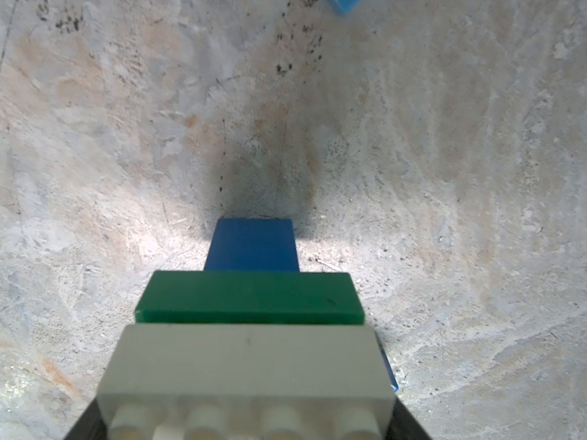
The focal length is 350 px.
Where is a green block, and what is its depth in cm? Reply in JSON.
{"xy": [233, 296], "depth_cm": 9.8}
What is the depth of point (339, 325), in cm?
9.5
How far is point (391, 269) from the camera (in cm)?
15.4
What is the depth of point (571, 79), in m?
0.125
